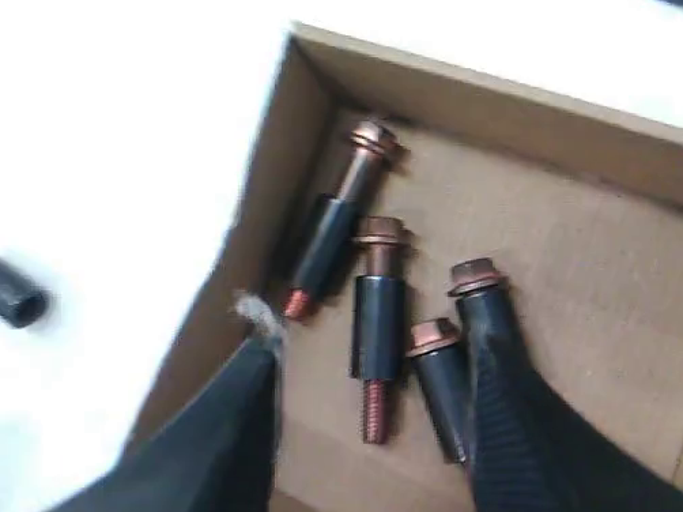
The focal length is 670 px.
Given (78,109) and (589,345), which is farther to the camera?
(78,109)

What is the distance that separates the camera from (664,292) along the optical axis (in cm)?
21.4

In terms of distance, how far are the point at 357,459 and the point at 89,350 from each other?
0.381 ft

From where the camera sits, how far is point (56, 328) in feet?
0.91

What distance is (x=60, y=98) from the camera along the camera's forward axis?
29.3cm

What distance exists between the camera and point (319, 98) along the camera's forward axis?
0.24m

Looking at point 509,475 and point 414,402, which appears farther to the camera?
point 414,402

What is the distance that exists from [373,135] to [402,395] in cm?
9.3

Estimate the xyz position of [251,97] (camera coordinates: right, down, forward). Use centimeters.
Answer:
(-3.7, -6.4, 26.7)

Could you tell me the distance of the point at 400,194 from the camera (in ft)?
0.80

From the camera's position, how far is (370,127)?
0.24m

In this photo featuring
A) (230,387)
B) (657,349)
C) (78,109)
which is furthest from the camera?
(78,109)

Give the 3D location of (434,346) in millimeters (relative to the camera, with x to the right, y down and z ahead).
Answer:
(31, 30, 221)

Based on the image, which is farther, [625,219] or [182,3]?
[182,3]

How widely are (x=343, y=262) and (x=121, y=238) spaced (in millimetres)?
95

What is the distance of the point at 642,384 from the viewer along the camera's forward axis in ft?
0.70

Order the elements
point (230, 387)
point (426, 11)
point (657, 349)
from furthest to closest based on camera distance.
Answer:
point (426, 11) → point (657, 349) → point (230, 387)

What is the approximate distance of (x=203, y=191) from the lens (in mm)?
268

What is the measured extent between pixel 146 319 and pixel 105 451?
2.01 inches

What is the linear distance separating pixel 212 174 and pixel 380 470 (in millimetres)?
129

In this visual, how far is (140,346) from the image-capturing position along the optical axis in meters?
0.27

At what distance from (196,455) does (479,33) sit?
21.0 centimetres

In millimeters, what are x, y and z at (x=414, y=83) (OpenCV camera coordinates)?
(24, -56, 213)
